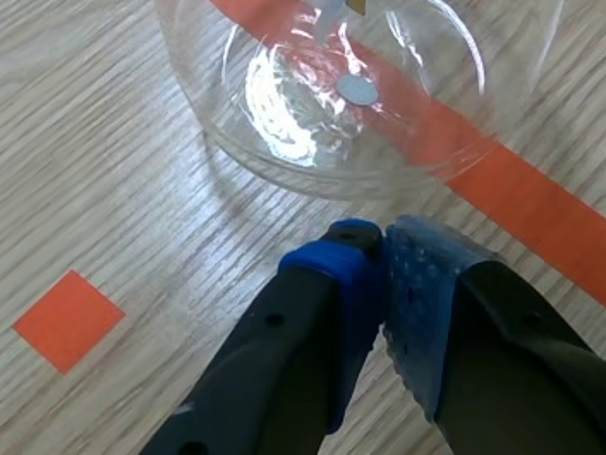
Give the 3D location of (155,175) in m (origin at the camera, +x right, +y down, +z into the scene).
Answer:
(-0.039, -0.014, 0.182)

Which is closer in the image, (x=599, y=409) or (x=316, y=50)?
(x=599, y=409)

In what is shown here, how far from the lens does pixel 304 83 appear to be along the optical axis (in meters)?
0.191

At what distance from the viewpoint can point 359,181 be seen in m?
0.175

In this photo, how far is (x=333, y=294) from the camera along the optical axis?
3.96 inches

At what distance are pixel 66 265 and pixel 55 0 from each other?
0.301 ft

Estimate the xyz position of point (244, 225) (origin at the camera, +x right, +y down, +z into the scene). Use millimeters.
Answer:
(-15, 0, 173)

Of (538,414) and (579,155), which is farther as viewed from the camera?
(579,155)

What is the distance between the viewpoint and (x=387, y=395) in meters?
0.152

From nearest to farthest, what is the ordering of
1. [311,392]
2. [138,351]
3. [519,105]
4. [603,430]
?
[603,430] → [311,392] → [138,351] → [519,105]

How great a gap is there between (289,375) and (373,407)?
0.075 metres

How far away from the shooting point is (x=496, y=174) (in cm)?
17.4

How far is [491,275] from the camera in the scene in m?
0.099

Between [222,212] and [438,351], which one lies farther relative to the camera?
[222,212]

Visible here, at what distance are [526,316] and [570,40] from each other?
0.129 meters

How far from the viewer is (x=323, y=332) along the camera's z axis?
9.6cm

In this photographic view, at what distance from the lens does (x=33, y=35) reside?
0.207 meters

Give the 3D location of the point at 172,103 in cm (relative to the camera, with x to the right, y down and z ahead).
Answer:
(-3.7, -3.5, 19.2)

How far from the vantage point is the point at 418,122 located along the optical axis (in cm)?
18.2

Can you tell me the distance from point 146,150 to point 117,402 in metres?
0.068

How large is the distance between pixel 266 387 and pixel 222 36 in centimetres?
14.4

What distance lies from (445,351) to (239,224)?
8.3cm

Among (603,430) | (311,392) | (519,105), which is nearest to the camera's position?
(603,430)
